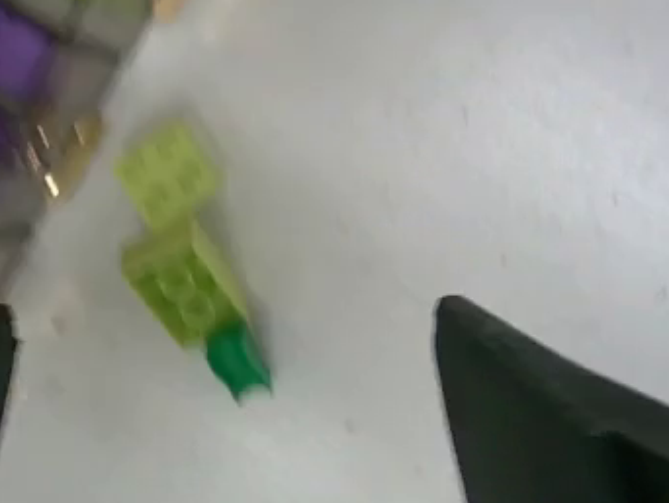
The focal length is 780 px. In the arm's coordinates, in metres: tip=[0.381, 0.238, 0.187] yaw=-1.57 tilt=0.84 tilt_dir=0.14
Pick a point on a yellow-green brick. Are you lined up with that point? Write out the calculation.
Yellow-green brick: pixel (178, 271)
Spot straight below the gripper: (300, 246)
Error right in the image ≈ -0.043 m
Error up in the image ≈ -0.008 m
Image right, in the arm's axes = (cos(yaw), sin(yaw)) = (cos(-1.57), sin(-1.57)) = (0.001, -1.000)
Image up, in the arm's axes = (-sin(yaw), cos(yaw)) = (1.000, 0.001)
Move = error right · image right + error up · image up = -0.043 · (0.001, -1.000) + (-0.008) · (1.000, 0.001) = (-0.008, 0.043) m
Goal = tip + move = (0.381, 0.238) + (-0.008, 0.043) = (0.373, 0.281) m
Distance to move = √((-0.008)² + 0.043²) = 0.044 m
Lined up (within 0.02 m)? 0.044 ≥ 0.02, so no
